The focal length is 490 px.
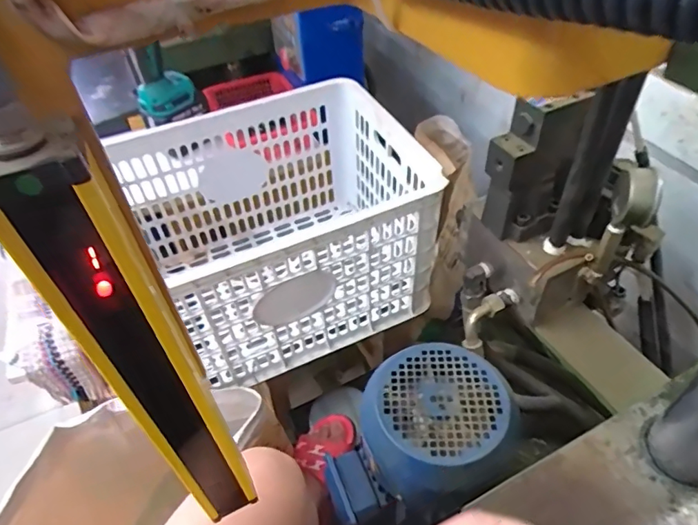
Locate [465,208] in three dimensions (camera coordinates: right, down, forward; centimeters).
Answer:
(17.6, -8.0, 73.3)

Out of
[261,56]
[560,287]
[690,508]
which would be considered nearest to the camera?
[690,508]

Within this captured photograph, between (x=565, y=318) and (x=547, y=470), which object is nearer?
(x=547, y=470)

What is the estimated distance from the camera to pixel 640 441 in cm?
36.6

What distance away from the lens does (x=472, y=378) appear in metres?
0.605

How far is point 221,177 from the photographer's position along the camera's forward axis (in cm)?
89.7

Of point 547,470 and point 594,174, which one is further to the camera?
point 594,174

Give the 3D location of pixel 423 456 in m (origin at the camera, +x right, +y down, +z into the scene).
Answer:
(0.084, 0.217, 0.547)

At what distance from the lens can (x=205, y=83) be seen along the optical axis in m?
1.146

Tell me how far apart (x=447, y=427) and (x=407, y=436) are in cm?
4.8

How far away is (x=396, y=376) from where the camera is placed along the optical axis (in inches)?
24.28

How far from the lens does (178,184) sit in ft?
2.877

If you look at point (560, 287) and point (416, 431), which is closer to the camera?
point (416, 431)

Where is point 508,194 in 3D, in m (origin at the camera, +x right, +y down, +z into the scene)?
(0.201, -0.085, 0.614)

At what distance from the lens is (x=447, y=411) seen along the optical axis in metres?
0.580

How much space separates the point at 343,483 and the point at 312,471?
0.476 ft

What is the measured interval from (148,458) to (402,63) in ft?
3.784

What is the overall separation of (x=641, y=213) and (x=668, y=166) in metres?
0.388

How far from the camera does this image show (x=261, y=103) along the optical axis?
0.825 m

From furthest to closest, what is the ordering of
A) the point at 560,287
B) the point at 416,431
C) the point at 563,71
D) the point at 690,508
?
the point at 560,287 > the point at 416,431 > the point at 690,508 > the point at 563,71

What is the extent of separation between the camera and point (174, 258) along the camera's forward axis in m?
0.989

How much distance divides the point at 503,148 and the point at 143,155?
0.571 meters

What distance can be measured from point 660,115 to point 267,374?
741 mm
